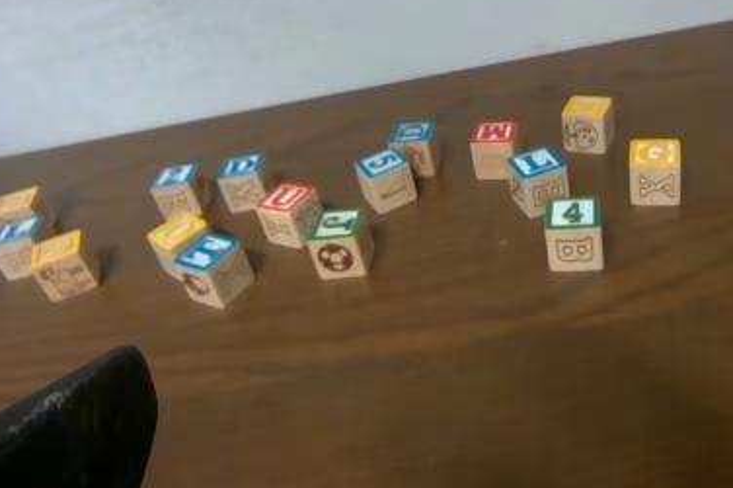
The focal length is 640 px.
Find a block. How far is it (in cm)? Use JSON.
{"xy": [652, 151], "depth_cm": 38.6}
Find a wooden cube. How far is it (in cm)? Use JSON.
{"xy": [591, 110], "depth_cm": 44.6}
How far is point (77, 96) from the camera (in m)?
0.606
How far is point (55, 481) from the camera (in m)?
0.071
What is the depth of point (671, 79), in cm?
52.9
